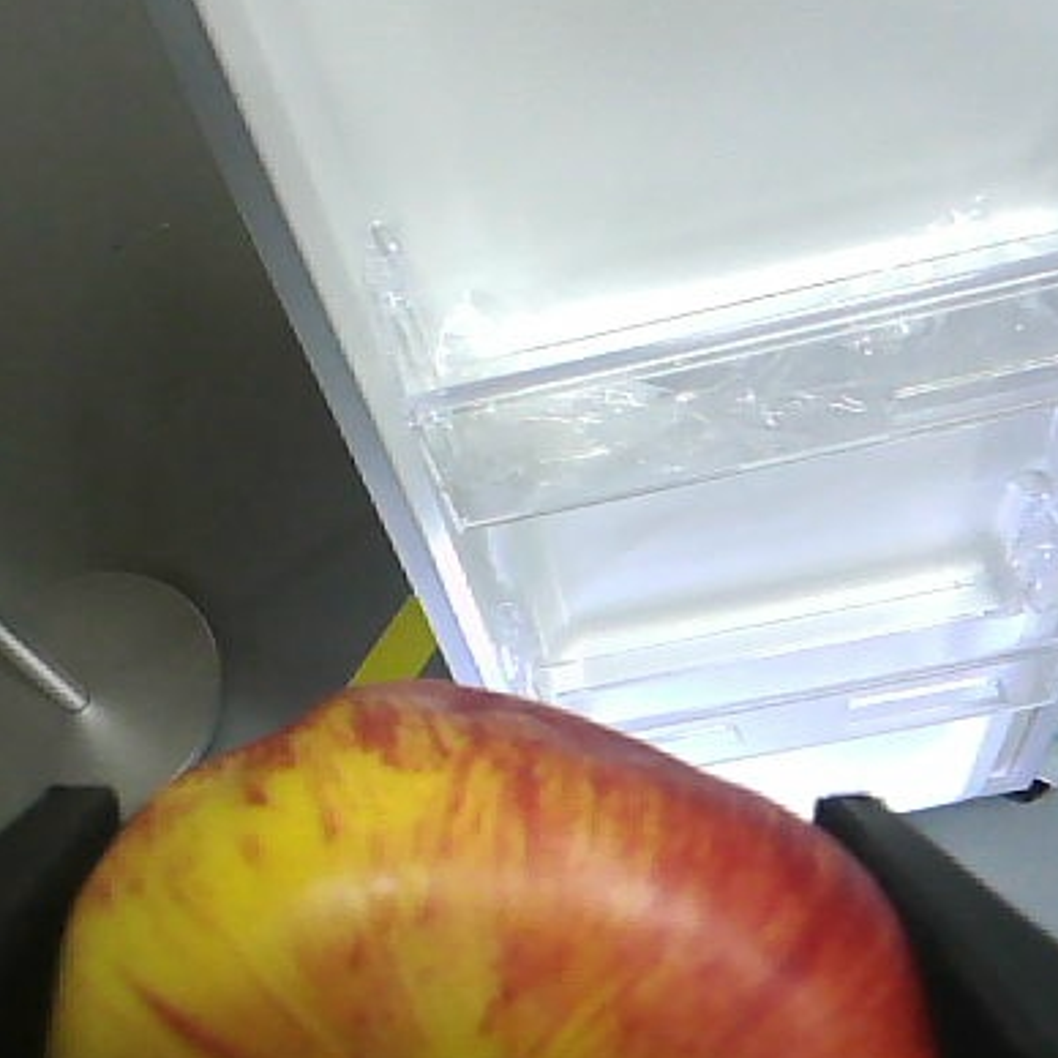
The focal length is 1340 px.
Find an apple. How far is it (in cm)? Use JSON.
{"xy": [448, 969], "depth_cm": 8.4}
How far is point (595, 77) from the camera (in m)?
0.435
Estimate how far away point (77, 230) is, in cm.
169.7
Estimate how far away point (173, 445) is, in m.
1.474
